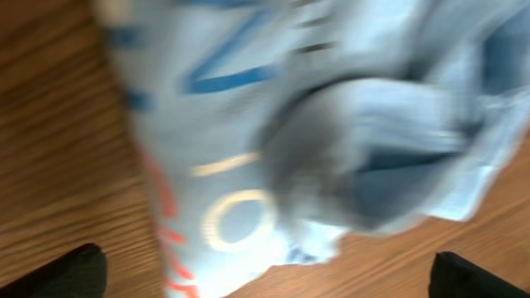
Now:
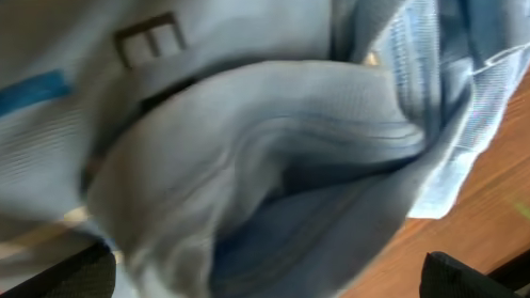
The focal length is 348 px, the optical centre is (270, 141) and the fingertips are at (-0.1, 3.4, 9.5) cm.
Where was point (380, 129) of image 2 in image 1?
[433, 130]
